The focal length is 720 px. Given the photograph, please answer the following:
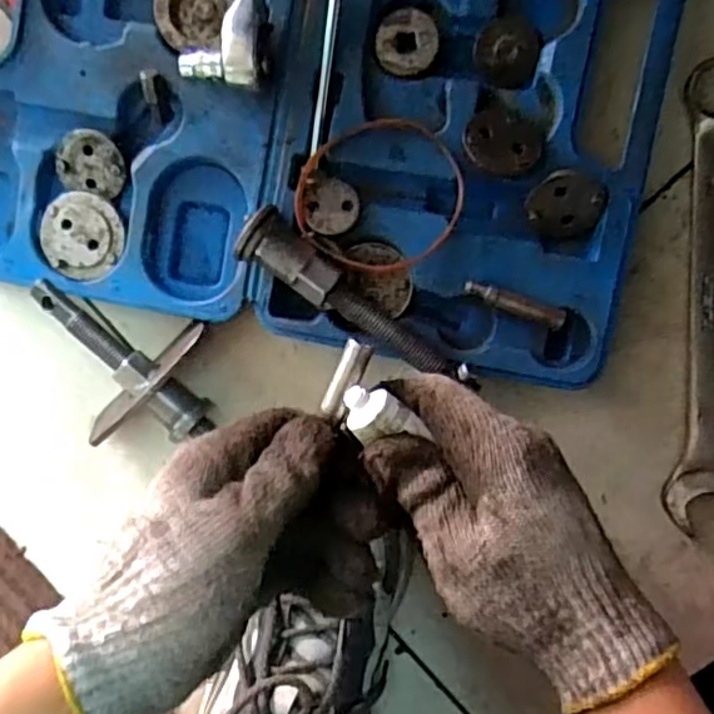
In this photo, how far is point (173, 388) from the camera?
1.340 feet

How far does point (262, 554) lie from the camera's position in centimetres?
27.4

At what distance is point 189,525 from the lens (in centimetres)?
26.9

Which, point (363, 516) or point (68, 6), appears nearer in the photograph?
point (363, 516)

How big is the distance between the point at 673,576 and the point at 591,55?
29.5 cm

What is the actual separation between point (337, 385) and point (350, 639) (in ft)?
0.50

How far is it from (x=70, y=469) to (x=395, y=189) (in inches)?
10.41

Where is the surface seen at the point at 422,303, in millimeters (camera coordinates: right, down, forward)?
(37, -30, 412)

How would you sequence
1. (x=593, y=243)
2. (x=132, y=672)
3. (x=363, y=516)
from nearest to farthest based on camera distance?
1. (x=132, y=672)
2. (x=363, y=516)
3. (x=593, y=243)

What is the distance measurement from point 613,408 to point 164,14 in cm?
33.5

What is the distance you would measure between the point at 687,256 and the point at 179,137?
291 millimetres

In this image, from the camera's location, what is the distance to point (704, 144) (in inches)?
15.53

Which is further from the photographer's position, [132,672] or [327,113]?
[327,113]

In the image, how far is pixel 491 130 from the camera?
14.93 inches

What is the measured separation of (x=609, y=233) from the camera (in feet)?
1.26

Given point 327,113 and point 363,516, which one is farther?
point 327,113

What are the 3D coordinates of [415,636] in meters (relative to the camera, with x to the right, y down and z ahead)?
(0.035, 0.169, 0.436)

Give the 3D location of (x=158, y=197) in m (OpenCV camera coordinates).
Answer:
(-0.114, -0.091, 0.415)

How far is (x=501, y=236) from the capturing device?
1.291 feet

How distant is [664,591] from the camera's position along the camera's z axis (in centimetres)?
42.1

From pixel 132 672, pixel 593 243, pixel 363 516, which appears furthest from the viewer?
pixel 593 243

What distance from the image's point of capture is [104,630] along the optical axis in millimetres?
257

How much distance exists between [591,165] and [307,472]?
23.0cm
